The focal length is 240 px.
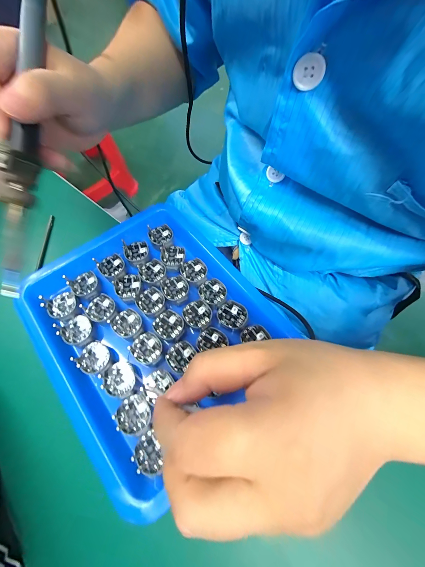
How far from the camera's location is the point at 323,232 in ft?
0.798

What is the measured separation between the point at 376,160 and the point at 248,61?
14.2cm

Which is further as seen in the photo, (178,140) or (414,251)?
(178,140)

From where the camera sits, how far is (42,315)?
21.6 centimetres

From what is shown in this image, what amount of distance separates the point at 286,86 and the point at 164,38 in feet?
0.748

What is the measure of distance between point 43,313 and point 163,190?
110.5cm

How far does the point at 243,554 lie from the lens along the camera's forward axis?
45.3cm

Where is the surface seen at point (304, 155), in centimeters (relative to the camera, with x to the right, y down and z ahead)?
(7.6, -10.5, 19.8)

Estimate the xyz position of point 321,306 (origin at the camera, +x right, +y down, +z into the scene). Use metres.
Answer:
(0.131, 0.027, 0.289)

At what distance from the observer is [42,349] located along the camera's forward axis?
199 millimetres

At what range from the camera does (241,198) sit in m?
0.258

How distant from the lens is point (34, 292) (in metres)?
0.220

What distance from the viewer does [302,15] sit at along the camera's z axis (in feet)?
0.467

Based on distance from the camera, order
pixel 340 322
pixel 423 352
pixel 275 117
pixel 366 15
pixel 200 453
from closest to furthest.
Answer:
1. pixel 200 453
2. pixel 366 15
3. pixel 275 117
4. pixel 340 322
5. pixel 423 352

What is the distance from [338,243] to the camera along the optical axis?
0.244m

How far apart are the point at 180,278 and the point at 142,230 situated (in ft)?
0.234

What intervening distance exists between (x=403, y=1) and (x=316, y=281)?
9.07 inches

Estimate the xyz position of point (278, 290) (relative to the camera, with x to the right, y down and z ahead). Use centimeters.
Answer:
(8.7, 0.9, 31.6)

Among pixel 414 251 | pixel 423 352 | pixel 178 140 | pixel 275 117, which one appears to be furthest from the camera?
pixel 178 140

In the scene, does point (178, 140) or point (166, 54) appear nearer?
point (166, 54)

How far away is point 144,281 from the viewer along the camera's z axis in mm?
239

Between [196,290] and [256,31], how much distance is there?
0.673 feet

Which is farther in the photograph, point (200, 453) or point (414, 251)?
point (414, 251)
